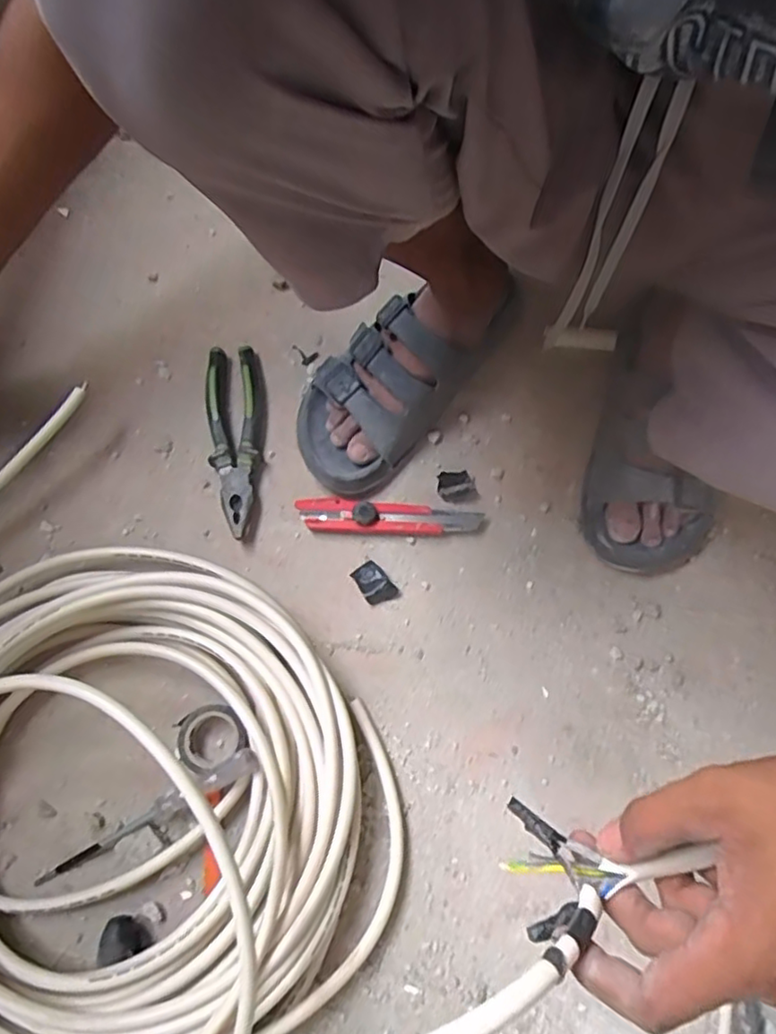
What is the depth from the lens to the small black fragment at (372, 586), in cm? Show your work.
Edge pixels: (361, 564), (391, 601)
Real size across the line of sight ≈ 4.3 cm
Apparent size = sqrt((391 - 361)^2 + (601 - 564)^2) = 48 px
Focal length ≈ 640 px
Distance = focal length * real size / apparent size = 640 * 4.3 / 48 = 57.3 cm
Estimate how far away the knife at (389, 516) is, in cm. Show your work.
Edge pixels: (297, 511), (485, 526)
Real size across the line of sight ≈ 17.2 cm
Apparent size = sqrt((485 - 297)^2 + (526 - 511)^2) = 189 px
Distance = focal length * real size / apparent size = 640 * 17.2 / 189 = 58.2 cm
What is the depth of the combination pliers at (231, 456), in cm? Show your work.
Edge pixels: (242, 346), (242, 542)
Real size across the line of sight ≈ 18.6 cm
Apparent size = 542 - 346 = 196 px
Distance = focal length * real size / apparent size = 640 * 18.6 / 196 = 60.7 cm
